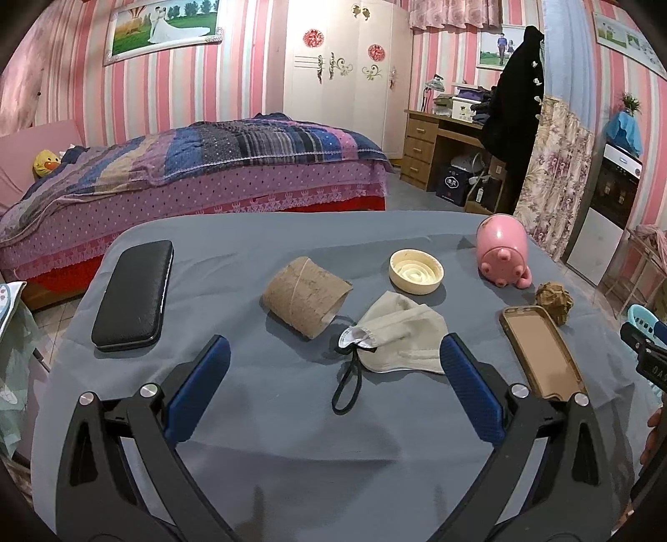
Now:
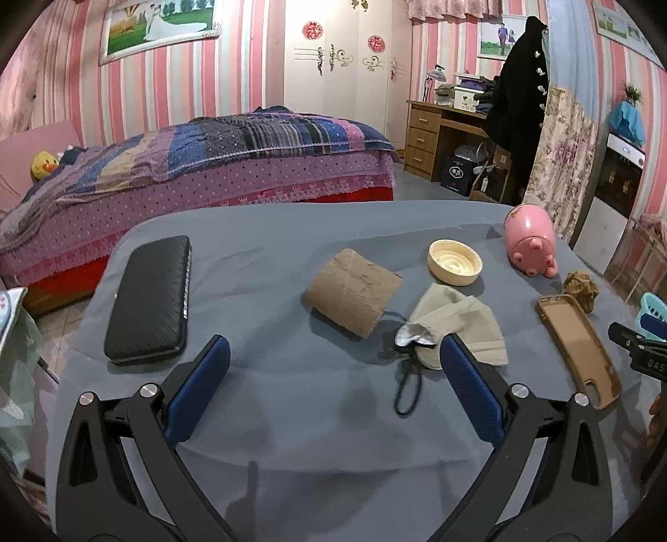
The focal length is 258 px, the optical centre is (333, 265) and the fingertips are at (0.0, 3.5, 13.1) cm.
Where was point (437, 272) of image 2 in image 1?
[396, 281]
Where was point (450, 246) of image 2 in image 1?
[413, 256]
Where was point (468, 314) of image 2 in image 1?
[415, 322]
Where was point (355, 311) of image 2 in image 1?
[301, 313]
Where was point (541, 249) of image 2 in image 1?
[509, 260]
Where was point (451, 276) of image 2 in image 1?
[408, 284]
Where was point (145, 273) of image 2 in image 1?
[133, 273]
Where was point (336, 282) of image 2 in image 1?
[287, 286]
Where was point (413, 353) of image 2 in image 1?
[356, 355]
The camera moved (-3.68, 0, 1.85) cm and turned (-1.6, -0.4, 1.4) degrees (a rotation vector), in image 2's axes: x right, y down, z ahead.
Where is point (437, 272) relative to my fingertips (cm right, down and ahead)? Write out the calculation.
Match in image 1: (396, 281)
Lens distortion: too large to triangulate
Depth ~ 24.2 cm
Right of the camera ~ 10.4 cm
Down from the camera ~ 0.7 cm
Offset = (right, down, depth) - fingertips = (10.4, 0.7, 24.2) - (0.0, 3.5, 13.1) = (10.4, -2.8, 11.1) cm
Between the fingers? no
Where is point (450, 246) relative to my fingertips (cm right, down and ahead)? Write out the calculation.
Match in image 1: (413, 256)
Lens distortion: too large to triangulate
Depth ~ 27.0 cm
Right of the camera ~ 13.2 cm
Down from the camera ~ -2.1 cm
Offset = (right, down, depth) - fingertips = (13.2, -2.1, 27.0) - (0.0, 3.5, 13.1) = (13.2, -5.6, 13.9) cm
Between the fingers? no
